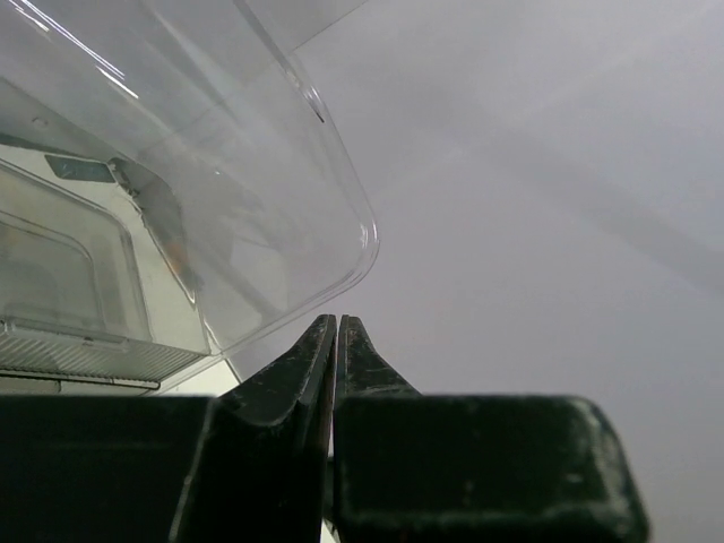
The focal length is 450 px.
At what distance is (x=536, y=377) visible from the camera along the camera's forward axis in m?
0.639

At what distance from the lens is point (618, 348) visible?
0.589 metres

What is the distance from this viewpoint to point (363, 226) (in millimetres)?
333

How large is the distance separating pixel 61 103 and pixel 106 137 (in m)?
0.040

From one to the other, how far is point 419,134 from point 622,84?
270mm

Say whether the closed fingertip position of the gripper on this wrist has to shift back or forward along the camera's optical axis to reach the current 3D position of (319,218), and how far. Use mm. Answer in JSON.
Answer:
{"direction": "forward", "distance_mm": 203}

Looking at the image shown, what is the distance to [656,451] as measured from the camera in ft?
1.833

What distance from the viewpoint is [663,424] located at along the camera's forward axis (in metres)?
0.561

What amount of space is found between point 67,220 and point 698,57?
0.749 meters

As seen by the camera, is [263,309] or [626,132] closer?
[263,309]

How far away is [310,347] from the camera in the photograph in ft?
0.363

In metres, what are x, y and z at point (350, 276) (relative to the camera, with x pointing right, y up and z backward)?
(-0.002, -0.001, -0.327)

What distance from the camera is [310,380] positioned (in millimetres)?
90

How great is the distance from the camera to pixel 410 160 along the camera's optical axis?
2.120ft

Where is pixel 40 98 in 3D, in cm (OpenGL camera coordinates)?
(-21.9, 12.4, -30.7)

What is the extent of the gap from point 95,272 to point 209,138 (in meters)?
0.171

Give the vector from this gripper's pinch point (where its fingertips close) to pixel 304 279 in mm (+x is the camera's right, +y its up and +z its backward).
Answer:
(-32, 14, -193)

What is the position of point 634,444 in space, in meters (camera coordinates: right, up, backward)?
(0.364, -0.218, -0.570)

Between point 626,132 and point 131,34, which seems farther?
point 626,132

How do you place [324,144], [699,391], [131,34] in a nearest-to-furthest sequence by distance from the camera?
[131,34] → [324,144] → [699,391]

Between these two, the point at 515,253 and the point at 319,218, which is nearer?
the point at 319,218

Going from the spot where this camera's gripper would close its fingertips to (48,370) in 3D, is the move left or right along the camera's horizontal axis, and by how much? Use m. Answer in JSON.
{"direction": "left", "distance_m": 0.181}

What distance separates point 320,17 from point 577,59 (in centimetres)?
35.2

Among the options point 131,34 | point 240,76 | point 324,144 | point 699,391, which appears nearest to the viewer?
point 131,34

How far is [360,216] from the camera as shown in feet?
1.103

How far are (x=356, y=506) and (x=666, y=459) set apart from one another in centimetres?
69.3

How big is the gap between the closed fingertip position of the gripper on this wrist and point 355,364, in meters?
0.052
